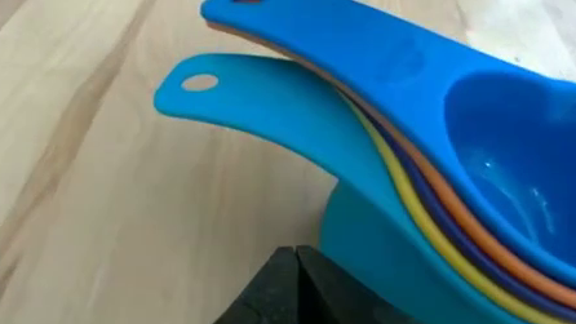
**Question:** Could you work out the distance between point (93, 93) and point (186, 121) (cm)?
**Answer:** Just about 3.7 cm.

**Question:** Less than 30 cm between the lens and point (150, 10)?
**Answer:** yes

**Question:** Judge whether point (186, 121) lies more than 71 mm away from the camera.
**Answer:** yes

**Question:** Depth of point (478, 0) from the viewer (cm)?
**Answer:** Maybe 34.1 cm.

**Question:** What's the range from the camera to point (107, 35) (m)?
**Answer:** Its depth is about 0.179 m.

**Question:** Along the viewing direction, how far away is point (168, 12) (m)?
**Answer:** It's roughly 0.203 m from the lens.

